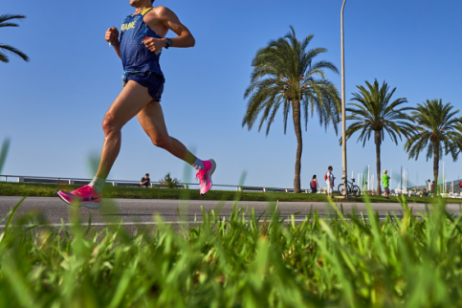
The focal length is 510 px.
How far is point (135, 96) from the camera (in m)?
3.94
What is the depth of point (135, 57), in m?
4.12
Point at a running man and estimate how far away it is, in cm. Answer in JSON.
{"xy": [141, 88], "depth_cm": 399.7}
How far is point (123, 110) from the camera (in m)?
3.87
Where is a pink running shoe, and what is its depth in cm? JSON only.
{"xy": [82, 197], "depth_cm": 363.0}
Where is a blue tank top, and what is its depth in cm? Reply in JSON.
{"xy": [137, 47], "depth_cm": 414.1}
